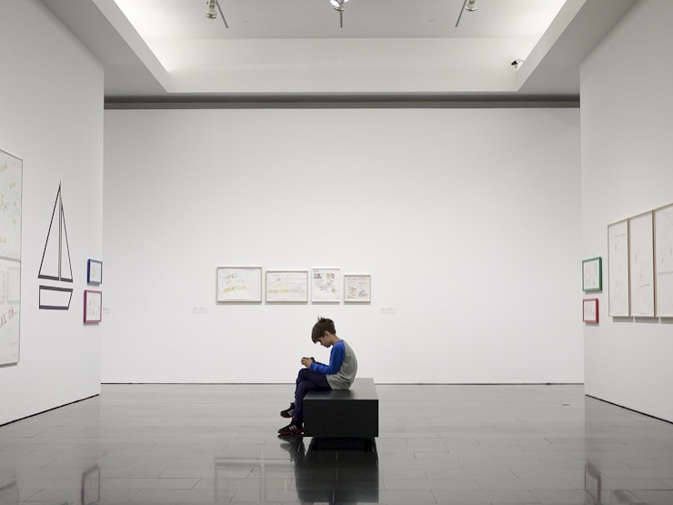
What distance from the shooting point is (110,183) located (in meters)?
15.4

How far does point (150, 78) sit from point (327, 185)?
13.2 ft

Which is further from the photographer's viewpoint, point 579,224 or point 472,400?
point 579,224

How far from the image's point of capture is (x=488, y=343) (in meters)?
15.0

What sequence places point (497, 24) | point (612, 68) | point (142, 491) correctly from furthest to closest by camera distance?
point (497, 24) → point (612, 68) → point (142, 491)

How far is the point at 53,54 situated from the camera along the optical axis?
431 inches

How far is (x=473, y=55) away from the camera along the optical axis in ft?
49.5

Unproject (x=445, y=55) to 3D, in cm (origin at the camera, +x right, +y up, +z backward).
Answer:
(218, 396, -1514)

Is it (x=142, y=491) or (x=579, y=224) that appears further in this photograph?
(x=579, y=224)

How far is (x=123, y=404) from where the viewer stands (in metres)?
11.2

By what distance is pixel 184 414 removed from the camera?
32.9 feet

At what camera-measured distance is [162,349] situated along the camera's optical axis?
49.3 feet

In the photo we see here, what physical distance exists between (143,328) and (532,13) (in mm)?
9625

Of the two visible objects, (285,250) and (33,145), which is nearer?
(33,145)

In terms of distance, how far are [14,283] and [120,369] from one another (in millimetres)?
5927

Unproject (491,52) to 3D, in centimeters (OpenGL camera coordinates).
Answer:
(310, 400, -1506)

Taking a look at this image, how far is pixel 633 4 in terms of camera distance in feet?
35.7

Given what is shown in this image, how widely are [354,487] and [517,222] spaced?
10591mm

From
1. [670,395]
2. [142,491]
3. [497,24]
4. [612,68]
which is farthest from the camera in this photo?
[497,24]

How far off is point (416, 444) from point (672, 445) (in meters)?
2.66

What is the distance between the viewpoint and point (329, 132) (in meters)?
15.5

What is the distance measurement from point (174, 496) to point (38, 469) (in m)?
1.69

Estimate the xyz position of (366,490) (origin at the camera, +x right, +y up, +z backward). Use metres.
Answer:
(0.22, -1.78, -5.56)
